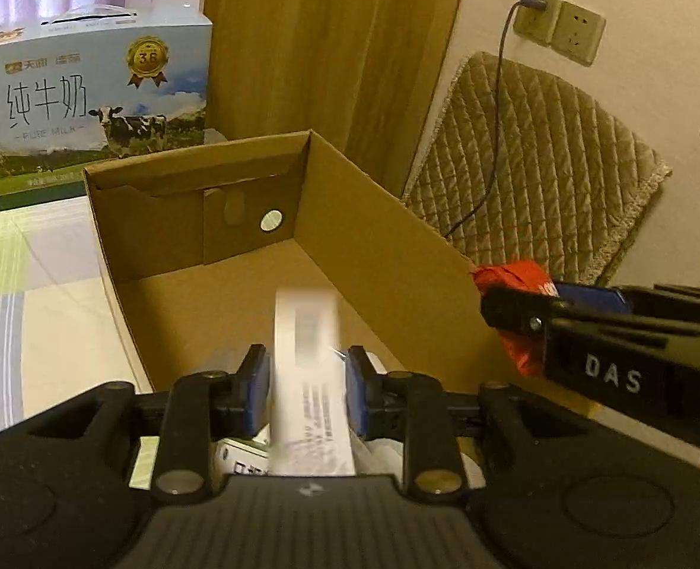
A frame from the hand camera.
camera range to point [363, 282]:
15.8in
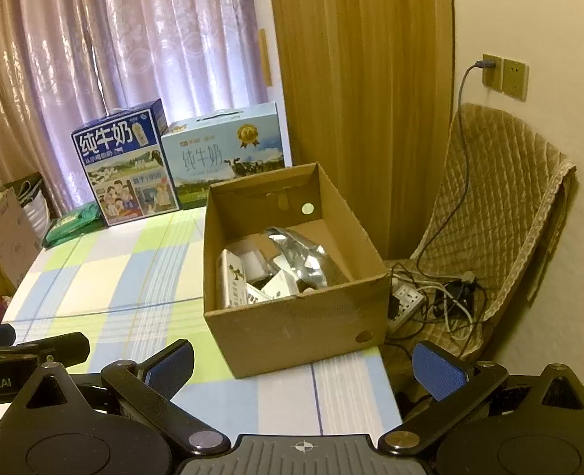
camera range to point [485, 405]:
2.5in
